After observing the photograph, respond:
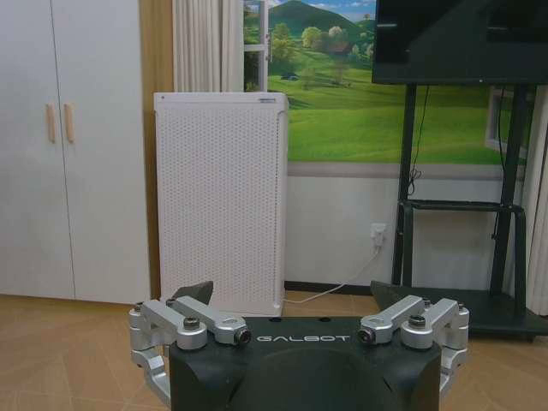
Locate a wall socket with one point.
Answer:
(378, 234)

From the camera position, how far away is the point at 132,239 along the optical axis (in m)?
1.570

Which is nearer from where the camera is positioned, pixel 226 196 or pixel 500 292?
pixel 226 196

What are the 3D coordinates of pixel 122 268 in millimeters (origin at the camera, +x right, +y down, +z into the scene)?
(-728, 275, 1601)

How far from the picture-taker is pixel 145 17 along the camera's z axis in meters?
1.451

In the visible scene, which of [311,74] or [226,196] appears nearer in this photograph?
[226,196]

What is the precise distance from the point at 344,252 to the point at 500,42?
49.09 inches

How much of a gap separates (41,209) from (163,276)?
2.260 ft

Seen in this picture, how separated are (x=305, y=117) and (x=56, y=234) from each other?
1399mm

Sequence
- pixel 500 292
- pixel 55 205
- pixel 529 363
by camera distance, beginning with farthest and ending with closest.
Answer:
1. pixel 500 292
2. pixel 55 205
3. pixel 529 363

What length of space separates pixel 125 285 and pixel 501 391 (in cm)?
160.7

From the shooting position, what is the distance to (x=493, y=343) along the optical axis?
148.8 centimetres

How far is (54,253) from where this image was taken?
163.5 centimetres

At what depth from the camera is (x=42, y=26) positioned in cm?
145.5

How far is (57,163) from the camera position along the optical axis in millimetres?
1554

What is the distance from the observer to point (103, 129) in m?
1.500

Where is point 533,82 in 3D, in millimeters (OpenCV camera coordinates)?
(1151, -572, 1486)

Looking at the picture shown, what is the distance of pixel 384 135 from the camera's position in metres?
1.825
